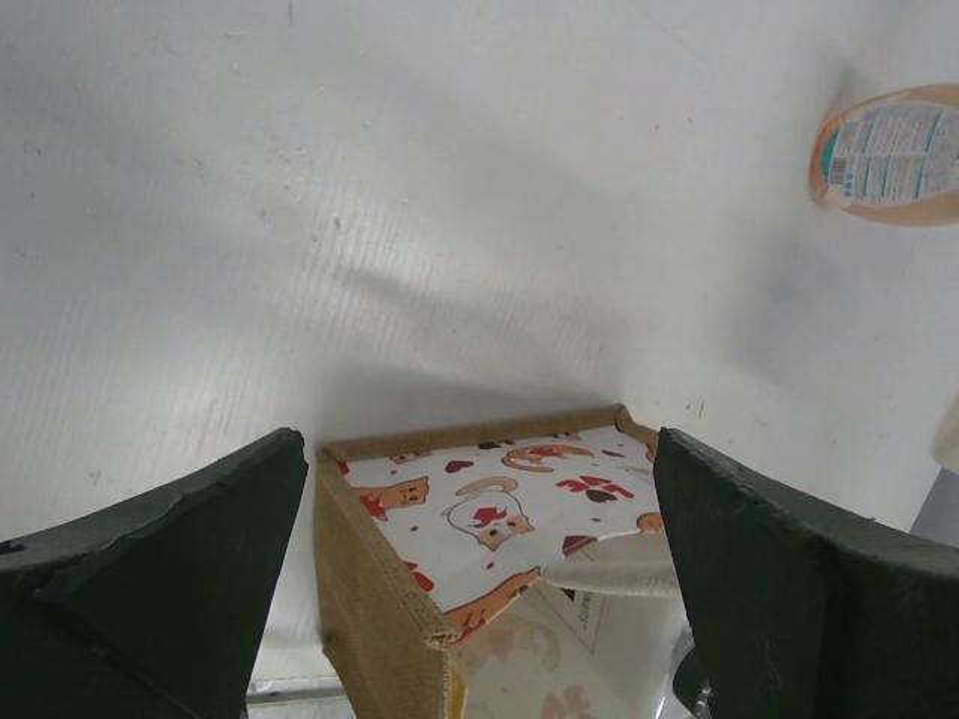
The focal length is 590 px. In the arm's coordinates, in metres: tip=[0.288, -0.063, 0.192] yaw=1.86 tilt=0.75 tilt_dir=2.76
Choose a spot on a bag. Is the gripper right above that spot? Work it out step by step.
Bag: at (444, 523)
Where the gripper would land: (311, 307)
Offset right in the picture ≈ 0.032 m
Offset up in the picture ≈ -0.089 m
Picture right, in the arm's axes = (cos(yaw), sin(yaw)) = (cos(1.86), sin(1.86)) = (-0.285, 0.958)
Picture up, in the arm's axes = (-sin(yaw), cos(yaw)) = (-0.958, -0.285)
Move = offset right * picture right + offset up * picture up = 0.032 * (-0.285, 0.958) + (-0.089) * (-0.958, -0.285) = (0.076, 0.056) m
New position = tip + move = (0.288, -0.063) + (0.076, 0.056) = (0.364, -0.007) m
Distance to move = sqrt(0.076^2 + 0.056^2) = 0.094 m
Lined up (within 0.02 m)? 0.094 >= 0.02, so no
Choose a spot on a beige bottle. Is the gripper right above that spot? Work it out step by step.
Beige bottle: at (887, 153)
Where the gripper would land: (311, 307)
Offset right in the picture ≈ 0.366 m
Offset up in the picture ≈ 0.077 m
Picture right, in the arm's axes = (cos(yaw), sin(yaw)) = (cos(1.86), sin(1.86)) = (-0.285, 0.958)
Picture up, in the arm's axes = (-sin(yaw), cos(yaw)) = (-0.958, -0.285)
Move = offset right * picture right + offset up * picture up = 0.366 * (-0.285, 0.958) + 0.077 * (-0.958, -0.285) = (-0.178, 0.329) m
New position = tip + move = (0.288, -0.063) + (-0.178, 0.329) = (0.110, 0.266) m
Distance to move = sqrt((-0.178)^2 + 0.329^2) = 0.374 m
Lined up (within 0.02 m)? 0.374 >= 0.02, so no
